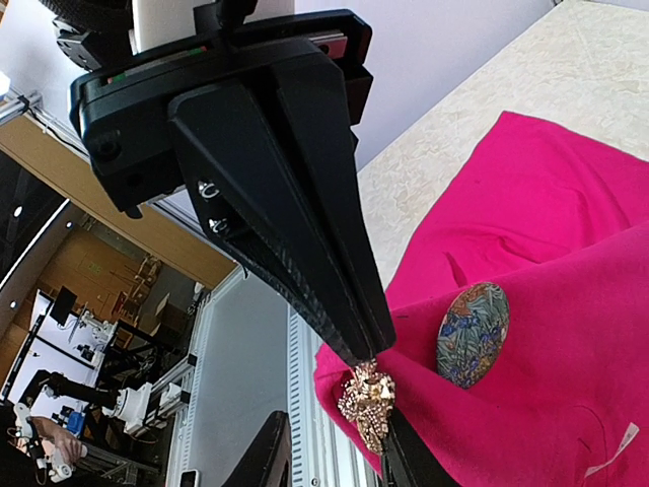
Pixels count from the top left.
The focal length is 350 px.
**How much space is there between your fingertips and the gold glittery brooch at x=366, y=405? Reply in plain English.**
Distance from the claw tips to the gold glittery brooch at x=366, y=405 is estimated at 0.018 m.

